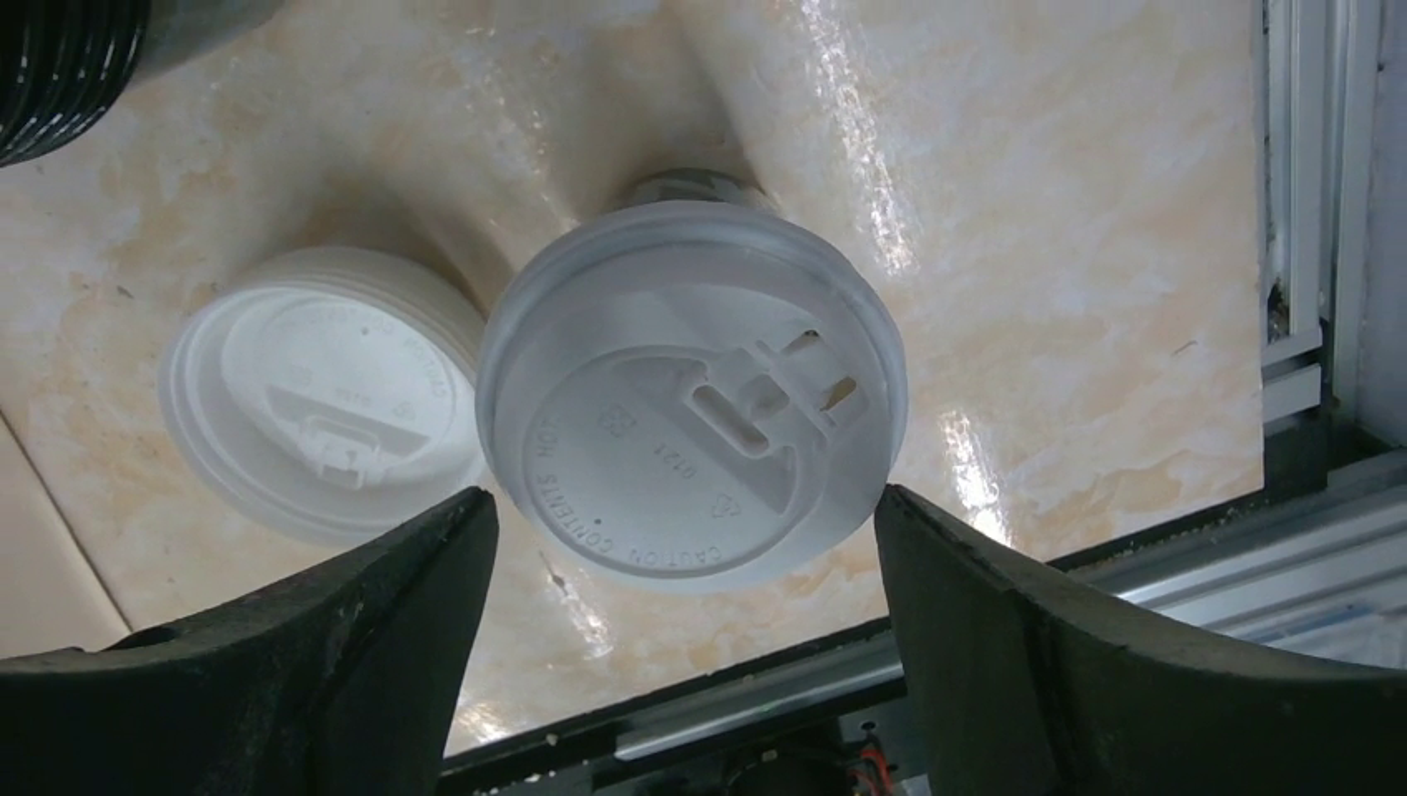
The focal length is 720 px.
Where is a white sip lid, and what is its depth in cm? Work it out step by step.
Position in the image: (314, 385)
Opposite edges: (194, 470), (477, 313)
Size in pixels = sqrt((477 - 194)^2 + (470 - 313)^2) = 324 px
True size ≈ 9.5 cm
Depth = focal length * true size / size in pixels = 720 * 9.5 / 324 = 21.1 cm
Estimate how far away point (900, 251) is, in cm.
23.2
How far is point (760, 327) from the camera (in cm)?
12.4
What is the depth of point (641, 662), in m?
0.33
